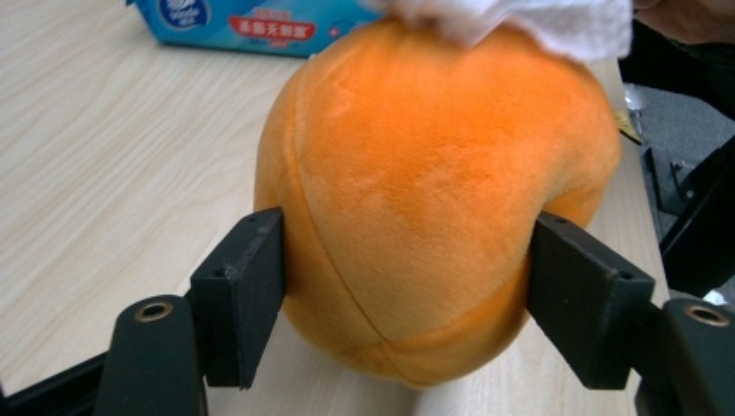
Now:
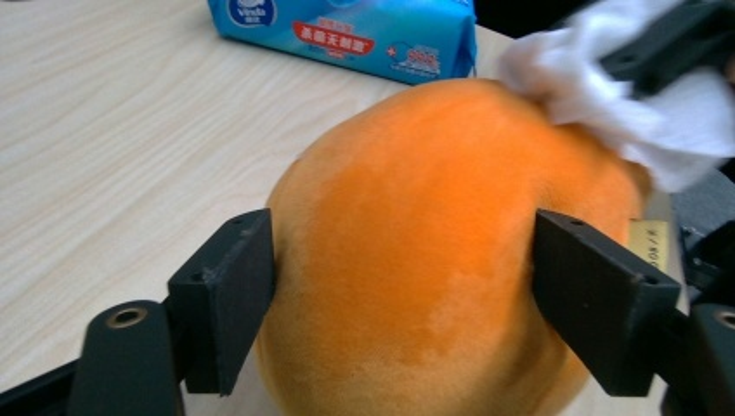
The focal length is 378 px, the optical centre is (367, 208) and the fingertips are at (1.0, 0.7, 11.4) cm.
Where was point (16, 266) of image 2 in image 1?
out of view
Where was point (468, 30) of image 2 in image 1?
out of view
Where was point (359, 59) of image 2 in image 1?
[303, 45]
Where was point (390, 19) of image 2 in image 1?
[326, 0]
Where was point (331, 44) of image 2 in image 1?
[272, 34]
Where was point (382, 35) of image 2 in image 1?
[321, 17]
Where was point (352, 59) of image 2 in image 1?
[296, 46]
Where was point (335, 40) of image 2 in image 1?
[275, 29]
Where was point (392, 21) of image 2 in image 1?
[328, 1]
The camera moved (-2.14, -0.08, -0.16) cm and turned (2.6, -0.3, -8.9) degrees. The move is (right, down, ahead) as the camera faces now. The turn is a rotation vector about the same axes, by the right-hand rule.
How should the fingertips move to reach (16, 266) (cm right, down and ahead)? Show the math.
In image 1: out of view, so can't triangulate
Depth by eye: about 15.9 cm
Right of the camera = (x - centre x) * depth / focal length = (16 - 367) * 15.9 / 378 = -14.8 cm
Down from the camera = (y - centre y) * depth / focal length = (266 - 208) * 15.9 / 378 = 2.4 cm
Offset = (right, down, depth) - fingertips = (-14.8, 2.4, 15.9) - (1.0, 0.7, 11.4) = (-15.8, 1.7, 4.5) cm
Would the fingertips close on that exact spot? no
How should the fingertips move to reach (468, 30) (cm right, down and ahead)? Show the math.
In image 1: out of view, so can't triangulate
Depth by eye: about 27.4 cm
Right of the camera = (x - centre x) * depth / focal length = (468 - 367) * 27.4 / 378 = 7.3 cm
Down from the camera = (y - centre y) * depth / focal length = (30 - 208) * 27.4 / 378 = -12.9 cm
Offset = (right, down, depth) - fingertips = (7.3, -12.9, 27.4) - (1.0, 0.7, 11.4) = (6.3, -13.6, 16.0) cm
Would the fingertips close on that exact spot? no
